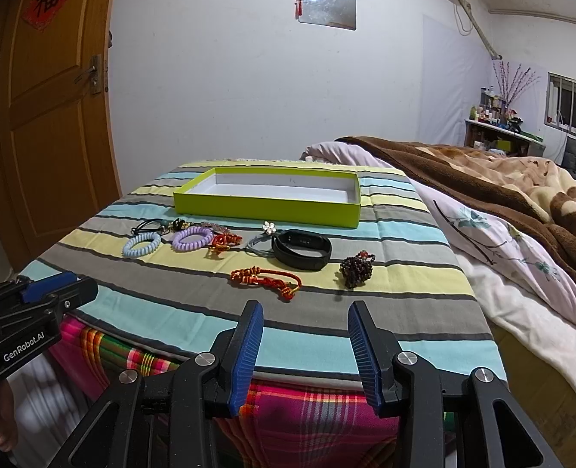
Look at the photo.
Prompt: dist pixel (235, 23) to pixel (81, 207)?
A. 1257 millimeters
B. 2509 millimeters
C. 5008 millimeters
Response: A

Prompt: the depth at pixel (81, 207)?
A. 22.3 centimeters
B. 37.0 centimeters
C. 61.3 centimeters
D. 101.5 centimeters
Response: D

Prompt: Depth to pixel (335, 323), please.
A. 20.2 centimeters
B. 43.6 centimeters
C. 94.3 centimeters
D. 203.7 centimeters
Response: A

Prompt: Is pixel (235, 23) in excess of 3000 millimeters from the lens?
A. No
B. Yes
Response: A

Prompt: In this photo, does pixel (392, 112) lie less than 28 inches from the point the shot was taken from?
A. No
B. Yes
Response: A

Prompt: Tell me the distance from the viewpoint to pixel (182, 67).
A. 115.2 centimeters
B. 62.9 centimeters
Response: A

